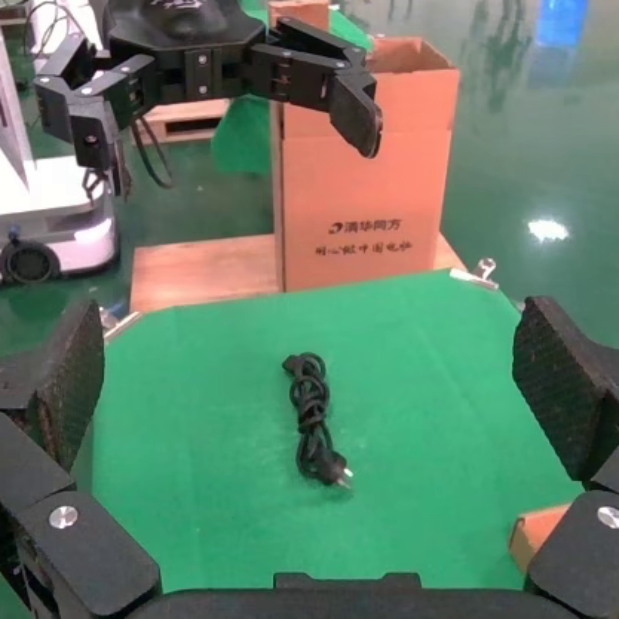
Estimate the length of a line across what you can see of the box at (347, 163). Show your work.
Physical span ~ 43.9 cm
Endpoints: (273, 166), (447, 161)
Span in pixels = sqrt((447 - 273)**2 + (166 - 161)**2) = 174 px
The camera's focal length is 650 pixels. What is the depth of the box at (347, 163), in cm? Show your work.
Depth = focal length * physical span / span in pixels = 650 * 43.9 / 174 = 164.0 cm
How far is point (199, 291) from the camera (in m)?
2.23
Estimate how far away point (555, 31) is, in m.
4.17
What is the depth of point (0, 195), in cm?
225.4
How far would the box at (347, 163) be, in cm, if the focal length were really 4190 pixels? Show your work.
Depth = focal length * physical span / span in pixels = 4190 * 43.9 / 174 = 1057.1 cm
